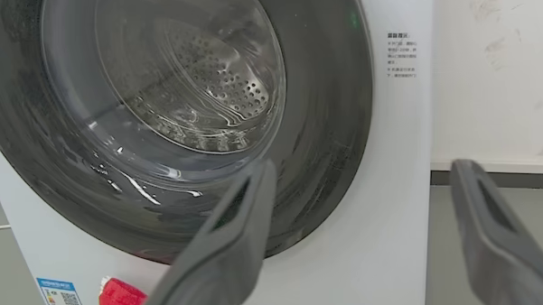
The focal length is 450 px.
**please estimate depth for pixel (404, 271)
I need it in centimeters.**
approximately 55.8 cm

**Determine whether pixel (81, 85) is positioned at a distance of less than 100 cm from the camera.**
yep

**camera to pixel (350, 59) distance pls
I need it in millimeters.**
approximately 415 mm

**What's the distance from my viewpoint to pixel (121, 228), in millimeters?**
approximately 615 mm

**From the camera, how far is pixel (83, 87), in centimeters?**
approximately 63.3 cm

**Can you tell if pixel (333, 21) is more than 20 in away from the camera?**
nope

